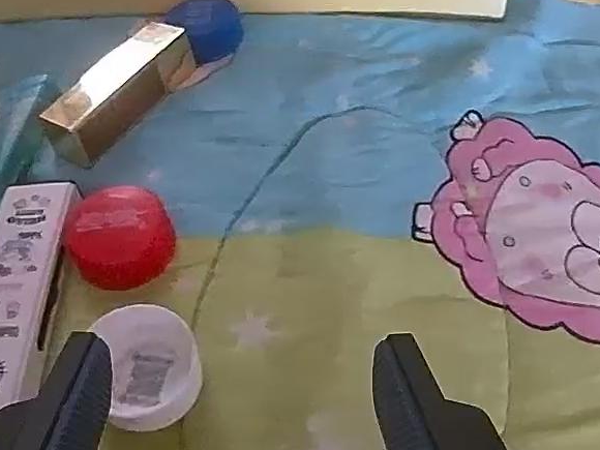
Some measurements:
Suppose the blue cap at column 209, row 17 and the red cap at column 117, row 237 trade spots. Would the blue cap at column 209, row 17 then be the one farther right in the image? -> no
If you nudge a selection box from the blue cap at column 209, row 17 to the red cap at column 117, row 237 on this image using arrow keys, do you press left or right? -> left
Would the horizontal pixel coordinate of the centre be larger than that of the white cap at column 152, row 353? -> yes
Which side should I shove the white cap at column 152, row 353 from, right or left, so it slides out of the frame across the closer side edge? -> right
